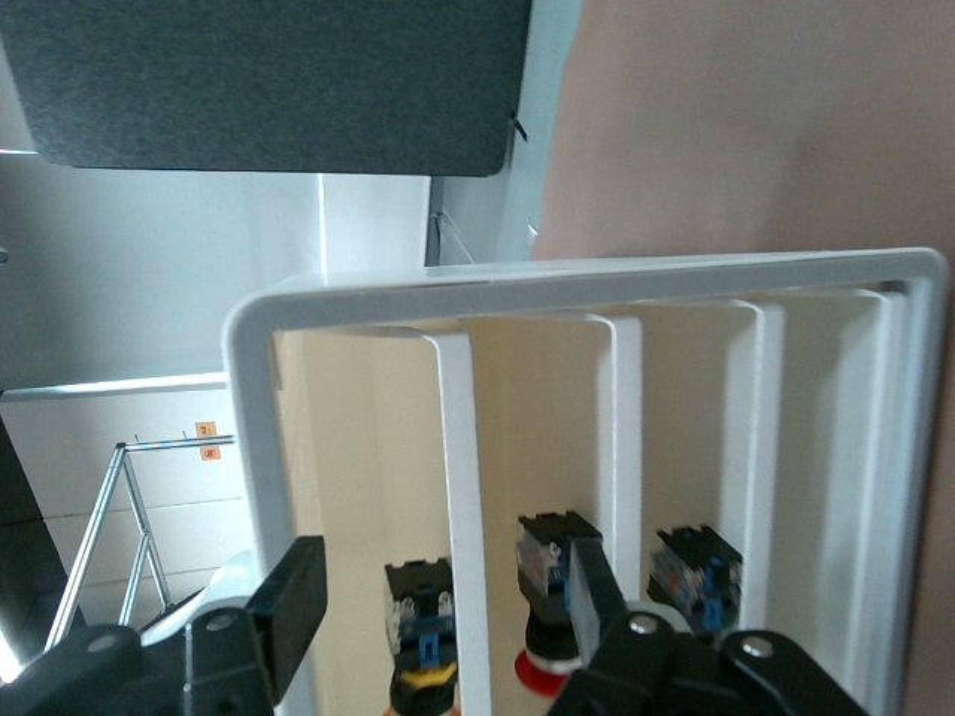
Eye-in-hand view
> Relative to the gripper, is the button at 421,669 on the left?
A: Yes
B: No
A
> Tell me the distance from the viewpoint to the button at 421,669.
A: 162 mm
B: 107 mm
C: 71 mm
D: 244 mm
D
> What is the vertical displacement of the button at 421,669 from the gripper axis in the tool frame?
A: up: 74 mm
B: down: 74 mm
B
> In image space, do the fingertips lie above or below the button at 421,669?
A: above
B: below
A
